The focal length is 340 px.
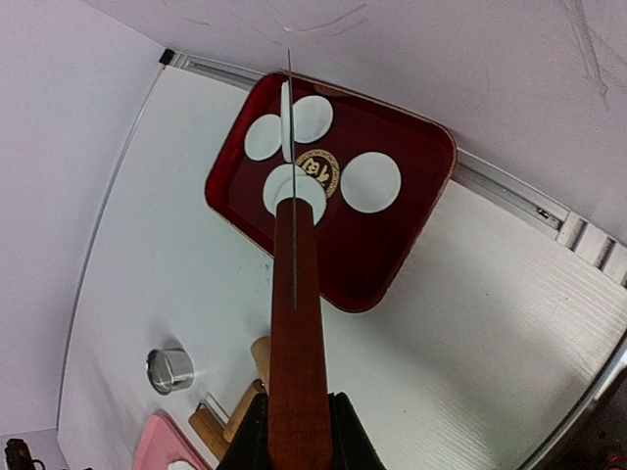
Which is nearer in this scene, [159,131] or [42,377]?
[159,131]

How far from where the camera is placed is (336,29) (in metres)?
0.18

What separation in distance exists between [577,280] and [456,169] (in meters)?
0.13

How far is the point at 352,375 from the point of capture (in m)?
0.28

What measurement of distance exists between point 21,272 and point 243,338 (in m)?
0.56

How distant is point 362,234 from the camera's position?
283mm

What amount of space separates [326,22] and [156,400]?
503 mm

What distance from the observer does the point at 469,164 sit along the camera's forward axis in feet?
0.81

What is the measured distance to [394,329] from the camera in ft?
0.86

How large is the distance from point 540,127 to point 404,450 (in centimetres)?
26.4

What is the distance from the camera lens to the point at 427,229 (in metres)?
0.26

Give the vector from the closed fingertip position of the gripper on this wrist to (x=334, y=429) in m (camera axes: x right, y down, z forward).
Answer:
(0.005, -0.004, -0.021)

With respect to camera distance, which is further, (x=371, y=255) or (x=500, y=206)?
(x=371, y=255)

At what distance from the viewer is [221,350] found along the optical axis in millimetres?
360

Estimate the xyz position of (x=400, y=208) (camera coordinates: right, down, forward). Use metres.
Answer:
(0.076, -0.022, 0.266)

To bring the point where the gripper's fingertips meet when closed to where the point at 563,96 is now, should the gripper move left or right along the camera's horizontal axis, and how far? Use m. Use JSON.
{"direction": "right", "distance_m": 0.112}

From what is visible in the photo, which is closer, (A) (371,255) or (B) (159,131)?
(A) (371,255)

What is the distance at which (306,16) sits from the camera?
0.18m

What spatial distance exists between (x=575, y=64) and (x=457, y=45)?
0.06 metres

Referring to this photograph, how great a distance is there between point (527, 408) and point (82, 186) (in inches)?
29.31

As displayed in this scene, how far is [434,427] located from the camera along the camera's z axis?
231 mm

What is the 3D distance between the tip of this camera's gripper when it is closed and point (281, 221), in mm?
65

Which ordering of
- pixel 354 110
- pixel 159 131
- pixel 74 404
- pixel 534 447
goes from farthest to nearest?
1. pixel 74 404
2. pixel 159 131
3. pixel 354 110
4. pixel 534 447

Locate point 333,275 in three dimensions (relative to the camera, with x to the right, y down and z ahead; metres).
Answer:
(0.024, 0.035, 0.294)

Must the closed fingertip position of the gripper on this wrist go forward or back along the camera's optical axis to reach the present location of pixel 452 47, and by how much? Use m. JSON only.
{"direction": "forward", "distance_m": 0.042}

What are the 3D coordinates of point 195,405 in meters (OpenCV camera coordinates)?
(-0.140, 0.215, 0.376)

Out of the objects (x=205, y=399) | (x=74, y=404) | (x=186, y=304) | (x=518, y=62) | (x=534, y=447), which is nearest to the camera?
(x=518, y=62)
